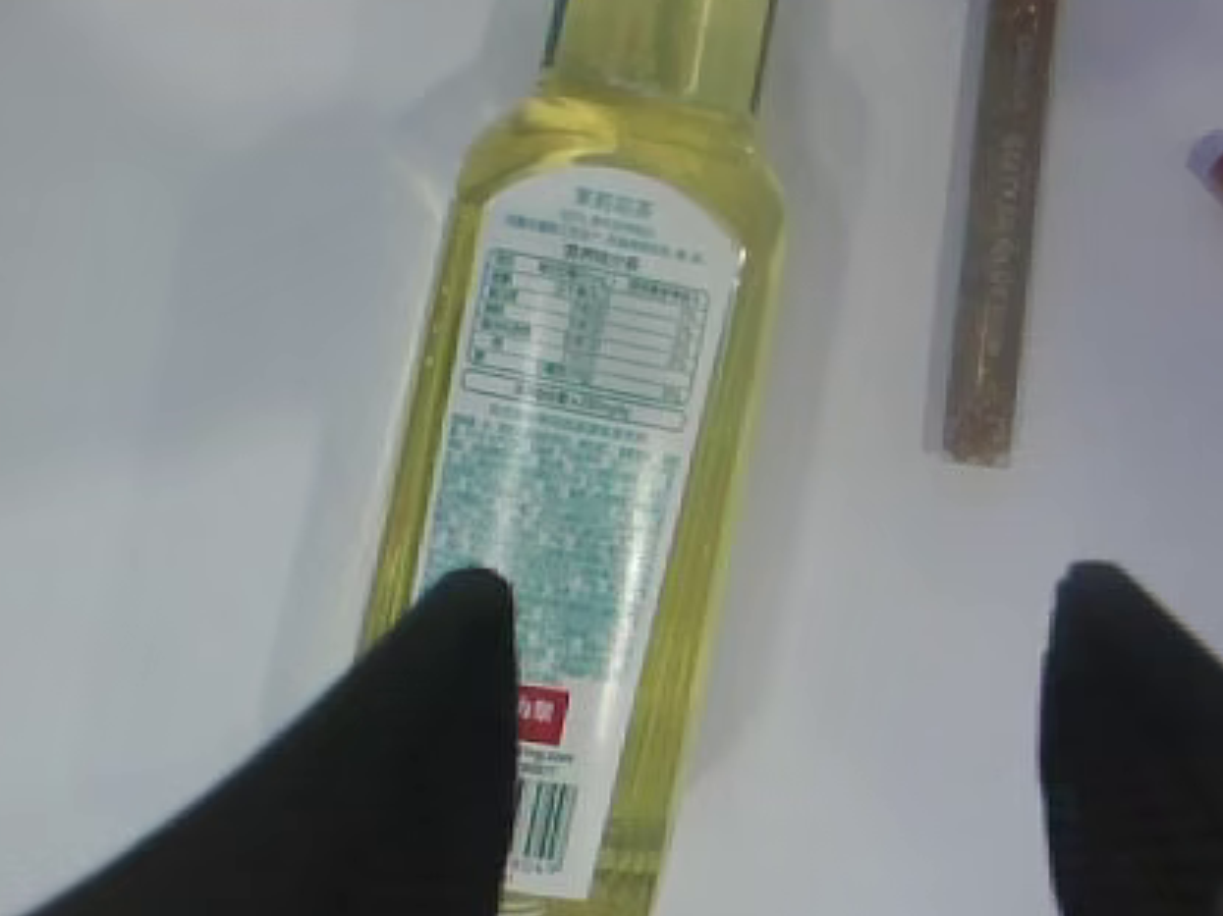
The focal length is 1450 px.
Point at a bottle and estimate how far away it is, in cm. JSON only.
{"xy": [599, 396], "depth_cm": 23.9}
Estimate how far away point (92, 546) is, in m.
0.29
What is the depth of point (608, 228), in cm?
24.1
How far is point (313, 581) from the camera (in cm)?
29.7
